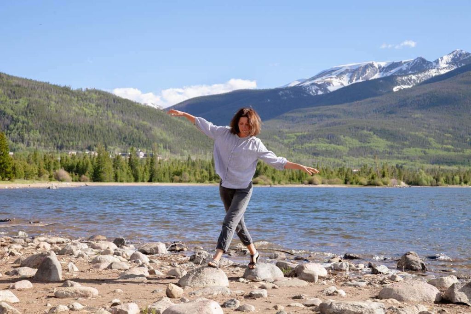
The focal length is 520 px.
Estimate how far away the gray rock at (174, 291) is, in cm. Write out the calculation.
Edge pixels: (165, 291), (183, 291)
True span: about 28.3 cm
Span in pixels = 183 - 165 = 18 px
Distance from the camera = focal length * true span / span in pixels = 520 * 28.3 / 18 = 817.6 cm
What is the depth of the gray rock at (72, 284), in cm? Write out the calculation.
Edge pixels: (61, 285), (81, 285)
True span: about 33.5 cm
Span in pixels = 81 - 61 = 20 px
Distance from the camera = focal length * true span / span in pixels = 520 * 33.5 / 20 = 871.0 cm
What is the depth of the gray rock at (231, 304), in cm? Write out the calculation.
Edge pixels: (221, 304), (240, 304)
True span: about 27.6 cm
Span in pixels = 240 - 221 = 19 px
Distance from the camera = focal length * true span / span in pixels = 520 * 27.6 / 19 = 755.4 cm
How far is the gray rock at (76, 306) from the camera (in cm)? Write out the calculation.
Edge pixels: (68, 306), (83, 306)
True span: about 21.6 cm
Span in pixels = 83 - 68 = 15 px
Distance from the camera = focal length * true span / span in pixels = 520 * 21.6 / 15 = 748.8 cm
